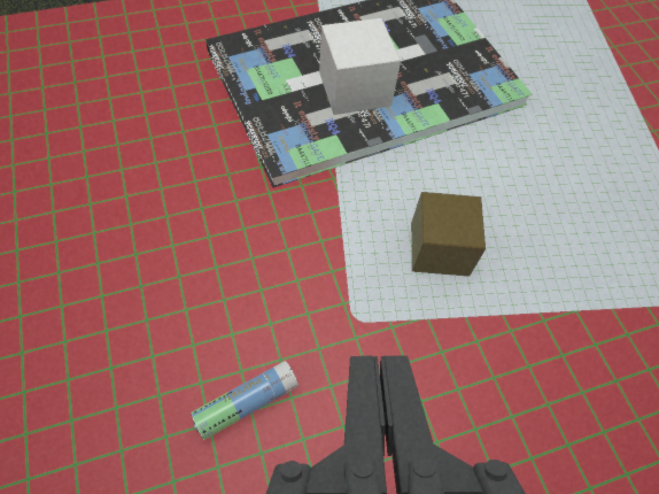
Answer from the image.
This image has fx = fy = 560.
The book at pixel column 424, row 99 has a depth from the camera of 0.476 m.
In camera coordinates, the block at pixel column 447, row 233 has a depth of 0.375 m.
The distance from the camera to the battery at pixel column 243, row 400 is 0.339 m.
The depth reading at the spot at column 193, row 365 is 0.366 m.
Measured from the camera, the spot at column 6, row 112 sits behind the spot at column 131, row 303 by 0.078 m.
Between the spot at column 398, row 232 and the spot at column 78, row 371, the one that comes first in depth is the spot at column 78, row 371.
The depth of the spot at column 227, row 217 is 0.423 m.
